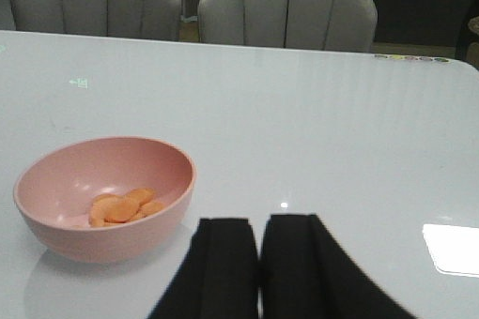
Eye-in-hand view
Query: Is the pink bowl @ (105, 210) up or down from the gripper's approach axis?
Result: Move the gripper down.
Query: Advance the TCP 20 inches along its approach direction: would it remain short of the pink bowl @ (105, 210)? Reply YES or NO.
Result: NO.
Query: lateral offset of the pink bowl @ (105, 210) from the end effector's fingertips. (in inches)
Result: My estimate is 4.8 inches left.
